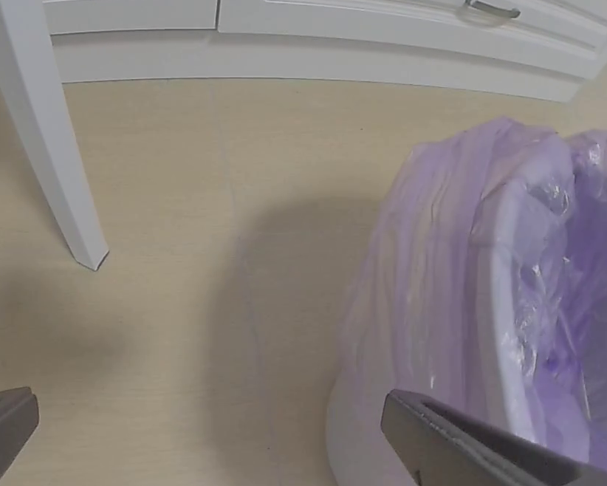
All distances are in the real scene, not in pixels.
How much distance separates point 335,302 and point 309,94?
12.32 inches

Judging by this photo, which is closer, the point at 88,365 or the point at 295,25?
the point at 88,365

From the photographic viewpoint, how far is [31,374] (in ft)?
0.877

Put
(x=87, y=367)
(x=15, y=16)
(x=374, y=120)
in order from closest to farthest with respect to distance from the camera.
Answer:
1. (x=15, y=16)
2. (x=87, y=367)
3. (x=374, y=120)

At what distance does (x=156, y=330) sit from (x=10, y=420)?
0.262 meters

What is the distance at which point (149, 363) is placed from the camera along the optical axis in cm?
30.8

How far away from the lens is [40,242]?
324mm

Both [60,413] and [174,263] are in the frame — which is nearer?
[60,413]

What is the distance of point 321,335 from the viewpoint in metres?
0.369

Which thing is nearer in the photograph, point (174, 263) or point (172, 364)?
point (172, 364)

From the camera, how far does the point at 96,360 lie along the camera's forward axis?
0.293m

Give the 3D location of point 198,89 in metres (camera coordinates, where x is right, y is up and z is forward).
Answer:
(-0.139, 0.212, 0.487)

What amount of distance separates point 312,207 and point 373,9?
28.2cm

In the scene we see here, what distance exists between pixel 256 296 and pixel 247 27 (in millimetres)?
331

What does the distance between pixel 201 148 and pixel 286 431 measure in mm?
323

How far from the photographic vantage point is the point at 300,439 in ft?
1.039

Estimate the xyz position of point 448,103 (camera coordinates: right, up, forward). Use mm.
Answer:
(256, 231, 631)

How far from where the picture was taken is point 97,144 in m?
0.399

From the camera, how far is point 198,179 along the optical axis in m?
0.417

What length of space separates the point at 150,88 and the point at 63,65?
0.124 meters

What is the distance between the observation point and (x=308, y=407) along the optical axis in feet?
1.091

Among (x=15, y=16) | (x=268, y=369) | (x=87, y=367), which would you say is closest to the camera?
(x=15, y=16)

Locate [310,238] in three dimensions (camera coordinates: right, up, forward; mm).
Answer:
(8, 5, 420)
